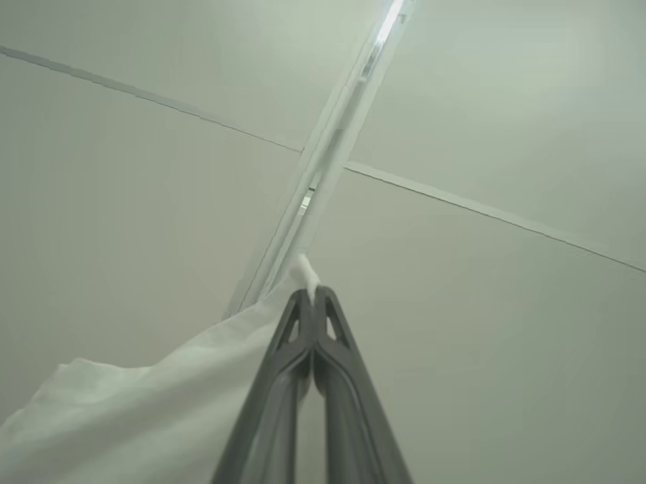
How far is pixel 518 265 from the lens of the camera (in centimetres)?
50.6

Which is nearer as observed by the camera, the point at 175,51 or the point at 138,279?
the point at 138,279

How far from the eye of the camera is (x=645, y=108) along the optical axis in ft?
1.803

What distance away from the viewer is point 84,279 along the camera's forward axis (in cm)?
51.9

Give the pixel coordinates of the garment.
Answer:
(146, 417)

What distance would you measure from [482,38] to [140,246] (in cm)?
68.6

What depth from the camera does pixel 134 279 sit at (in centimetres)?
51.9

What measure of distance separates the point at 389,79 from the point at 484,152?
8.02 inches

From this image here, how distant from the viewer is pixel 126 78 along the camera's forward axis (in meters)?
0.612

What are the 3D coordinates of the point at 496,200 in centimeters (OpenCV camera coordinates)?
(26.8, -6.3, 52.9)

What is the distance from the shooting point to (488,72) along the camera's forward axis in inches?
23.25

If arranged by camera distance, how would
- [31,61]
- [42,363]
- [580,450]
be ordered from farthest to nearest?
[31,61], [42,363], [580,450]

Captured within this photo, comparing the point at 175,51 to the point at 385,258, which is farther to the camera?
the point at 175,51

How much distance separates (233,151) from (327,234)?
0.219 metres

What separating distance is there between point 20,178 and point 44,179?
0.147 feet

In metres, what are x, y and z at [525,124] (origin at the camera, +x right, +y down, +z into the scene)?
(0.323, -0.188, 0.555)

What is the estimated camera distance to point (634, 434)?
0.417 metres

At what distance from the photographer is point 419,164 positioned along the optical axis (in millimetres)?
552
